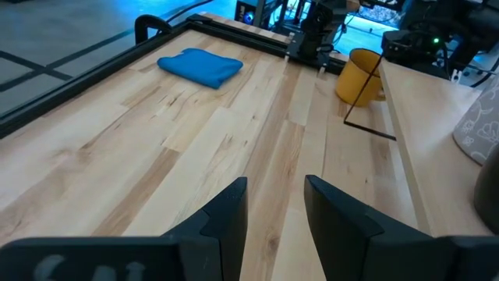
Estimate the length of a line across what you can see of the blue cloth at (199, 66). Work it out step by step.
Physical span ≈ 15.4 cm
Edges: (167, 57), (232, 76)
Span in pixels = √((232 − 167)² + (76 − 57)²) = 68 px
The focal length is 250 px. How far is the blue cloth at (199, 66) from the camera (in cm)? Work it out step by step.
Depth = focal length × physical span / span in pixels = 250 × 15.4 / 68 = 56.6 cm
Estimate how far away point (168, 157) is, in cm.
38.2
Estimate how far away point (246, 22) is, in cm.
248.7
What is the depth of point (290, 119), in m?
0.522
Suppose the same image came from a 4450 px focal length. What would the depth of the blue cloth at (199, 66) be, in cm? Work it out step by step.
Depth = focal length × physical span / span in pixels = 4450 × 15.4 / 68 = 1007.8 cm
